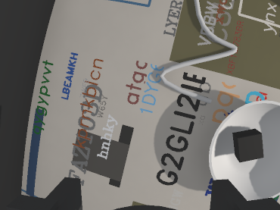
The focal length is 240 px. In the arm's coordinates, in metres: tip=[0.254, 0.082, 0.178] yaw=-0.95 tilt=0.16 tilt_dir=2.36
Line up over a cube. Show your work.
Cube: pixel (248, 145)
Where the gripper would land: (166, 139)
Error right in the image ≈ 0.093 m
Error up in the image ≈ 0.003 m
Image right, in the arm's axes = (cos(yaw), sin(yaw)) = (cos(-0.95), sin(-0.95)) = (0.582, -0.813)
Image up, in the arm's axes = (-sin(yaw), cos(yaw)) = (0.813, 0.582)
Move = error right · image right + error up · image up = 0.093 · (0.582, -0.813) + 0.003 · (0.813, 0.582) = (0.057, -0.074) m
Goal = tip + move = (0.254, 0.082) + (0.057, -0.074) = (0.311, 0.008) m
Distance to move = √(0.057² + (-0.074)²) = 0.093 m
Lined up to begin with (within 0.02 m)? 0.093 ≥ 0.02, so no
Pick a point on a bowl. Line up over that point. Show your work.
Bowl: pixel (277, 150)
Where the gripper would land: (166, 139)
Error right in the image ≈ 0.141 m
Error up in the image ≈ -0.014 m
Image right, in the arm's axes = (cos(yaw), sin(yaw)) = (cos(-0.95), sin(-0.95)) = (0.582, -0.813)
Image up, in the arm's axes = (-sin(yaw), cos(yaw)) = (0.813, 0.582)
Move = error right · image right + error up · image up = 0.141 · (0.582, -0.813) + (-0.014) · (0.813, 0.582) = (0.071, -0.123) m
Goal = tip + move = (0.254, 0.082) + (0.071, -0.123) = (0.325, -0.041) m
Distance to move = √(0.071² + (-0.123)²) = 0.142 m
Lined up to begin with (within 0.02 m)? 0.142 ≥ 0.02, so no
